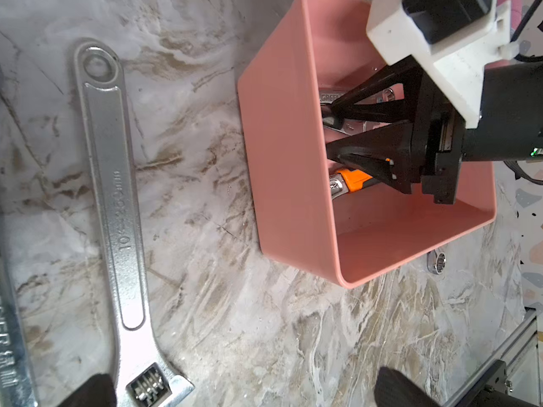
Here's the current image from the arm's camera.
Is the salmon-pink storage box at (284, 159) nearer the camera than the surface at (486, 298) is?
Yes
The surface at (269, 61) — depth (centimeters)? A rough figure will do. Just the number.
18
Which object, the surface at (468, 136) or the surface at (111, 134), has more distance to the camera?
surface at (468, 136)
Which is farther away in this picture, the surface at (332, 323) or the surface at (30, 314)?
surface at (332, 323)
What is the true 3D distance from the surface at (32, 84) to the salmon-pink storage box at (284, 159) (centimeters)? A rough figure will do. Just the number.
14
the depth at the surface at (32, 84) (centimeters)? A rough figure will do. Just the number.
14
